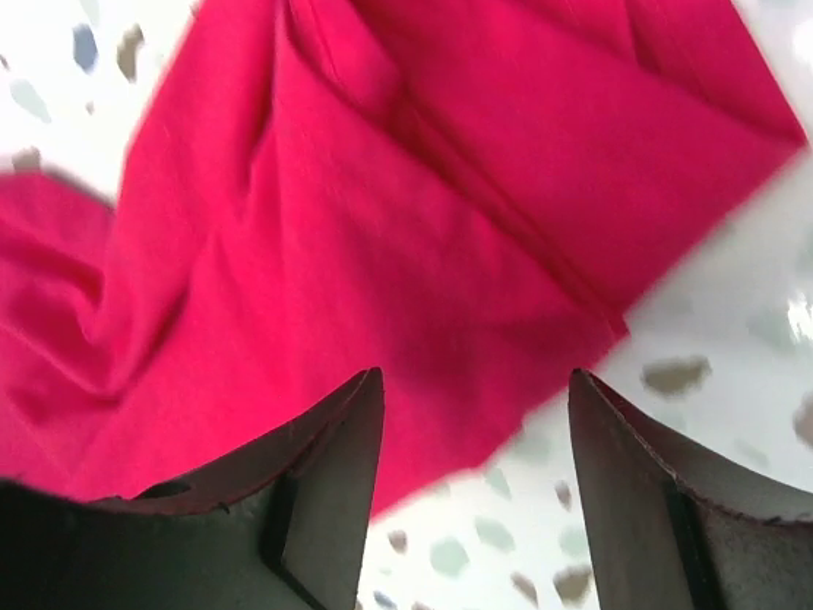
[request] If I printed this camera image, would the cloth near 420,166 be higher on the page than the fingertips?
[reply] yes
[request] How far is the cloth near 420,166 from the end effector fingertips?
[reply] 0.057 metres
